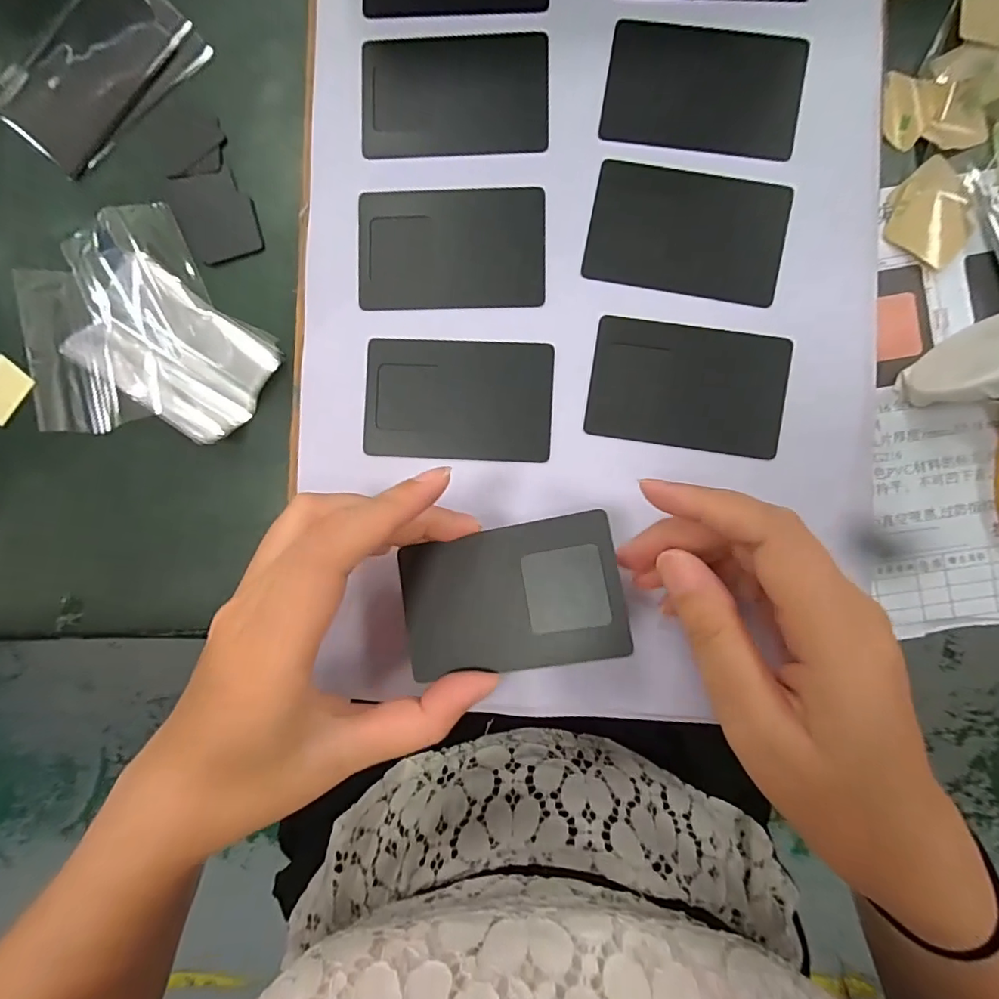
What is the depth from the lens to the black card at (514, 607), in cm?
19.4
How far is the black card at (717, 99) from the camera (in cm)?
22.7
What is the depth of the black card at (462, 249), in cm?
23.4
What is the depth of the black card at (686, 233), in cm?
22.7
